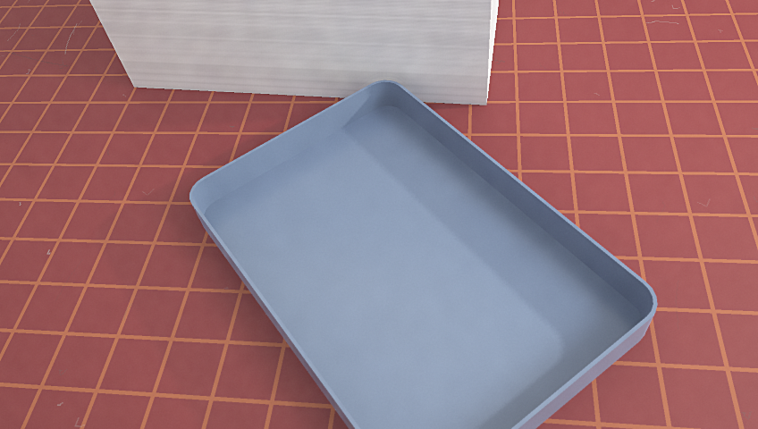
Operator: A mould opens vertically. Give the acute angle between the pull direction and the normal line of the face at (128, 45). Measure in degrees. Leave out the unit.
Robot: 90
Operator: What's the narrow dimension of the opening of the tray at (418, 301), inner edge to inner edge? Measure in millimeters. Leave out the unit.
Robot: 124
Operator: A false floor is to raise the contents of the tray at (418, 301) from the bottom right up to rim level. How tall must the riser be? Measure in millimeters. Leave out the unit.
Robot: 17
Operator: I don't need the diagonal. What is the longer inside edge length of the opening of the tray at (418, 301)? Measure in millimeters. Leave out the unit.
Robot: 183
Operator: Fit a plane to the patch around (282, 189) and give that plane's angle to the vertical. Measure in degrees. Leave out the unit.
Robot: 90
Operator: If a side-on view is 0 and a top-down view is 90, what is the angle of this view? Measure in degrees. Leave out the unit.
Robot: 51
